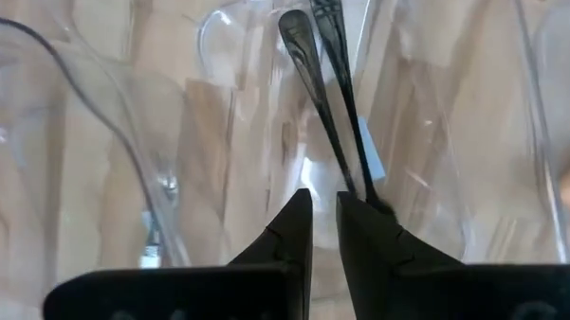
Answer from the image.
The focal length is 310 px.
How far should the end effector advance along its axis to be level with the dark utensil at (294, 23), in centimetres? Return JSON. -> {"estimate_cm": 12.4}
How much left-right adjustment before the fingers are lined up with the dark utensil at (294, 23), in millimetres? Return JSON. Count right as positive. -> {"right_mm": -16}
